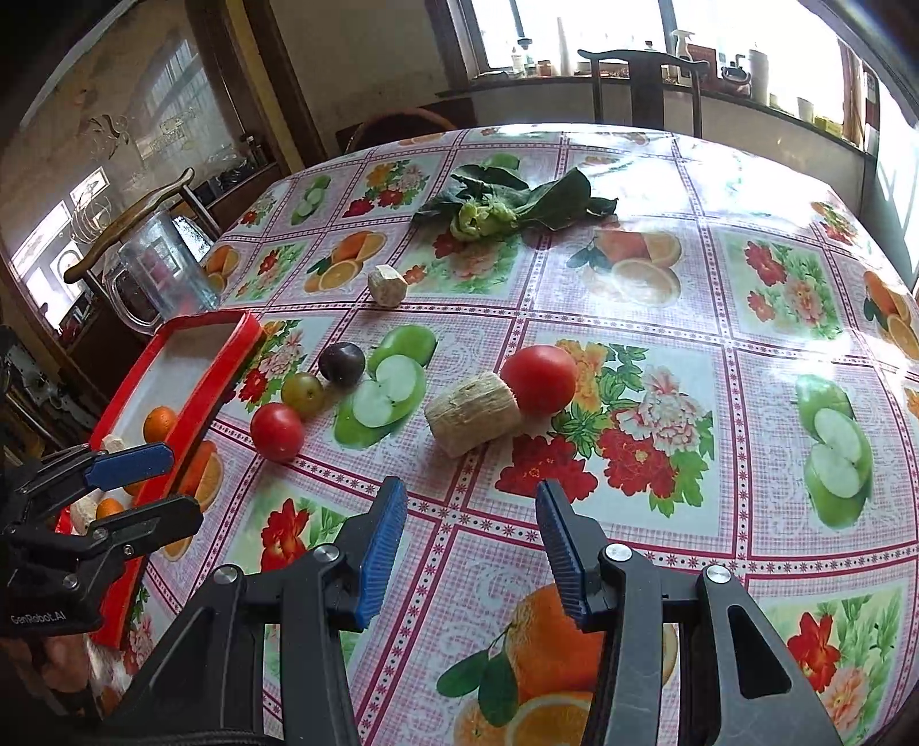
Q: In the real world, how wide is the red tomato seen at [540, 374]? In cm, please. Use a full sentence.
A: A gripper closing on the red tomato seen at [540, 374] needs an opening of about 2.9 centimetres.
